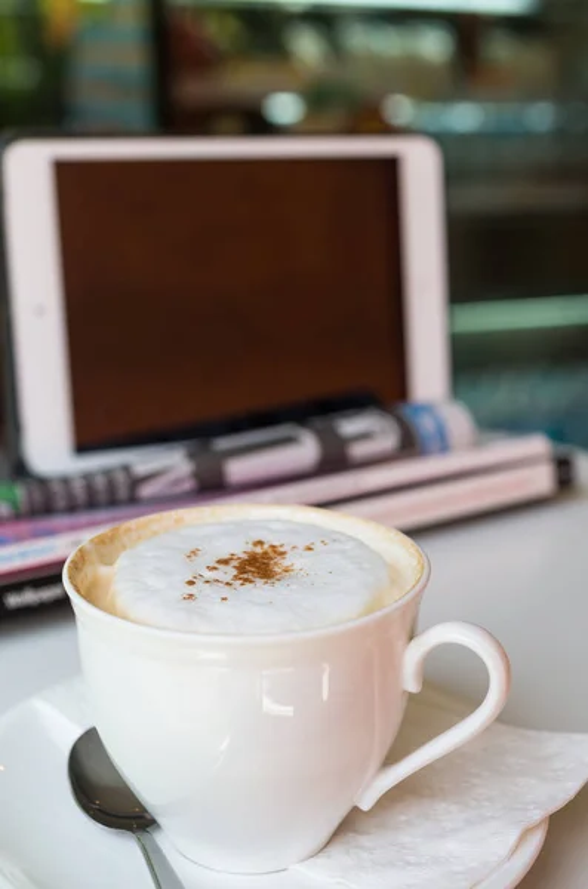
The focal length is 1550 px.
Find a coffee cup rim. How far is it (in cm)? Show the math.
Location: (243, 637)
Edges: (68, 596), (427, 581)
Apparent size = sqrt((427 - 68)^2 + (596 - 581)^2) = 359 px
Real size ≈ 8.8 cm
Depth = focal length * real size / apparent size = 1550 * 8.8 / 359 = 38.0 cm
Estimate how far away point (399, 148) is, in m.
0.81
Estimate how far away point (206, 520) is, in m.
0.45
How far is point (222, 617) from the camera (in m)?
0.38
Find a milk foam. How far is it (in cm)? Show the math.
Location: (251, 577)
Edges: (111, 580), (402, 577)
Apparent size = sqrt((402 - 111)^2 + (580 - 577)^2) = 291 px
Real size ≈ 7.5 cm
Depth = focal length * real size / apparent size = 1550 * 7.5 / 291 = 39.9 cm
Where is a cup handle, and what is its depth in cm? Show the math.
Location: (465, 723)
Edges: (366, 811), (486, 633)
Apparent size = sqrt((486 - 366)^2 + (811 - 633)^2) = 215 px
Real size ≈ 5.4 cm
Depth = focal length * real size / apparent size = 1550 * 5.4 / 215 = 38.9 cm
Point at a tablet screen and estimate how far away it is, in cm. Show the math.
Location: (227, 289)
Edges: (67, 316), (399, 260)
Apparent size = sqrt((399 - 67)^2 + (316 - 260)^2) = 337 px
Real size ≈ 16.5 cm
Depth = focal length * real size / apparent size = 1550 * 16.5 / 337 = 75.9 cm
